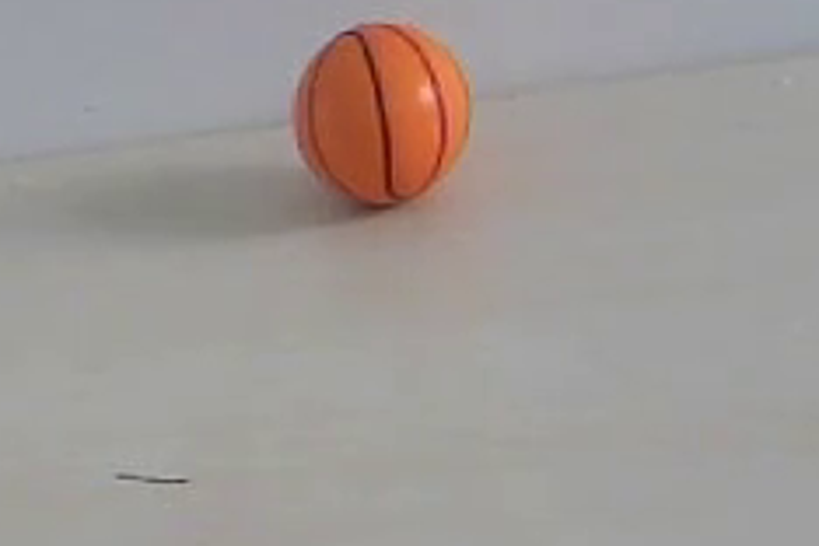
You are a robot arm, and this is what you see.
check: width of the orange ball < 0.044 m?
no

